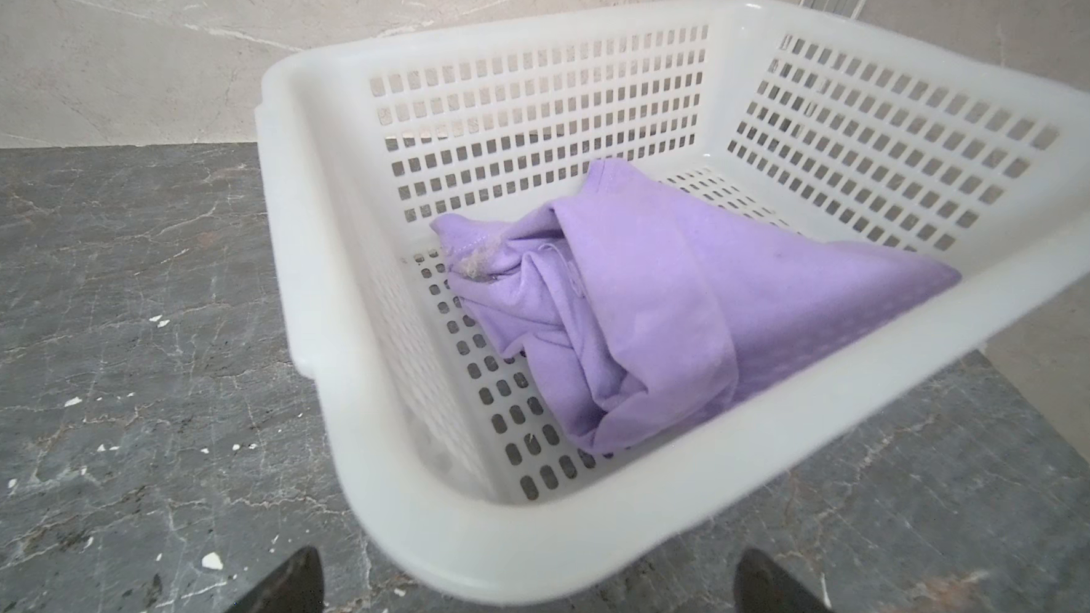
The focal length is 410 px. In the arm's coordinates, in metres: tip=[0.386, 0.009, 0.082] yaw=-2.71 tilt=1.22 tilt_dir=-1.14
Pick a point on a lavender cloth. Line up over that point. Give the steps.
Lavender cloth: at (665, 304)
Spot straight below the gripper: (527, 567)
Error right in the image: about 0.055 m
Error up in the image: about 0.091 m
Image right, in the arm's axes = (cos(yaw), sin(yaw)) = (cos(-2.71), sin(-2.71)) = (-0.908, -0.418)
Image up, in the arm's axes = (-sin(yaw), cos(yaw)) = (0.418, -0.908)
Move = error right * image right + error up * image up = 0.055 * (-0.908, -0.418) + 0.091 * (0.418, -0.908) = (-0.012, -0.106) m
Target = tip + move = (0.386, 0.009) + (-0.012, -0.106) = (0.374, -0.097) m
Length of the move = sqrt((-0.012)^2 + (-0.106)^2) = 0.107 m
Lined up before moving (within 0.02 m)? 0.107 >= 0.02, so no
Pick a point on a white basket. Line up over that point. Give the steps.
White basket: at (830, 127)
Spot straight below the gripper: (527, 567)
Error right in the image: about 0.206 m
Error up in the image: about 0.258 m
Image right, in the arm's axes = (cos(yaw), sin(yaw)) = (cos(-2.71), sin(-2.71)) = (-0.908, -0.418)
Image up, in the arm's axes = (-sin(yaw), cos(yaw)) = (0.418, -0.908)
Move = error right * image right + error up * image up = 0.206 * (-0.908, -0.418) + 0.258 * (0.418, -0.908) = (-0.079, -0.320) m
Target = tip + move = (0.386, 0.009) + (-0.079, -0.320) = (0.307, -0.311) m
Length of the move = sqrt((-0.079)^2 + (-0.320)^2) = 0.330 m
Lined up before moving (within 0.02 m)? 0.330 >= 0.02, so no
